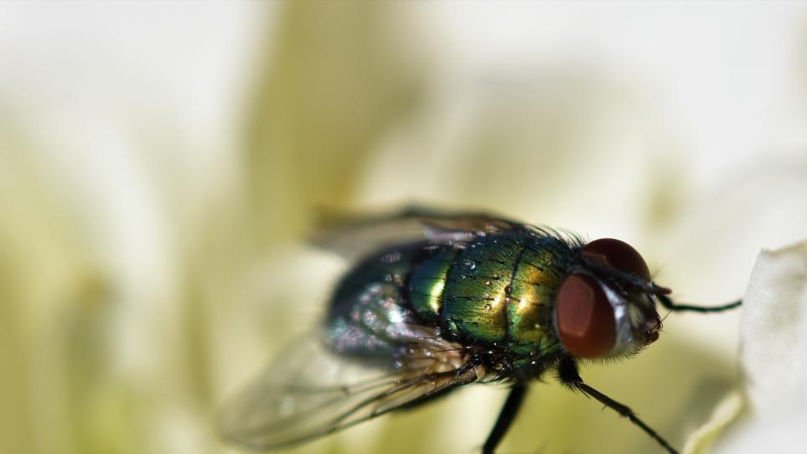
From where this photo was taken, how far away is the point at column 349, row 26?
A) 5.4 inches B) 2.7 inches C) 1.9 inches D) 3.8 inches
C
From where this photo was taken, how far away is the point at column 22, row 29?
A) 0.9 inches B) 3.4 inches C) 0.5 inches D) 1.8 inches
D
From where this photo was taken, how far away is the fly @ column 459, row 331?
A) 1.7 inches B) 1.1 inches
A
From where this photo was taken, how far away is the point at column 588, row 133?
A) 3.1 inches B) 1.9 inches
B
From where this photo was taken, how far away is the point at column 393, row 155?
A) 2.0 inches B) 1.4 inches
A
